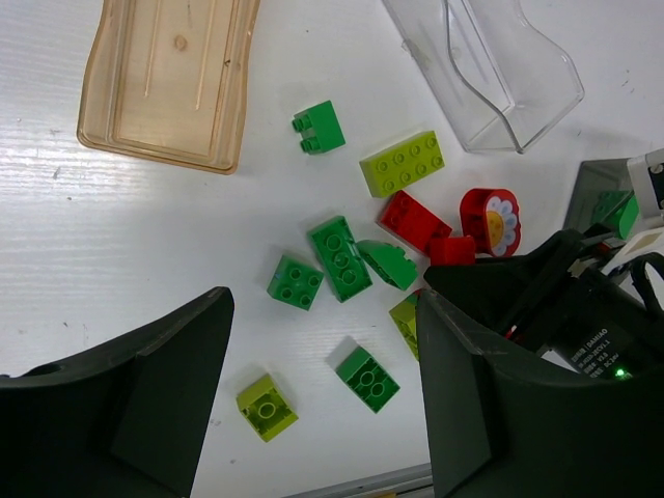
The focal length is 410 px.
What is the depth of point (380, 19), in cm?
31.3
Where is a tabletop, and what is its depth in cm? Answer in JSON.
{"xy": [125, 249], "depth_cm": 27.5}
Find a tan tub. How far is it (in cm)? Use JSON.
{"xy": [171, 78], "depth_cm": 26.7}
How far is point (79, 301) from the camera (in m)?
0.27
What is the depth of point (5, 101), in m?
0.24
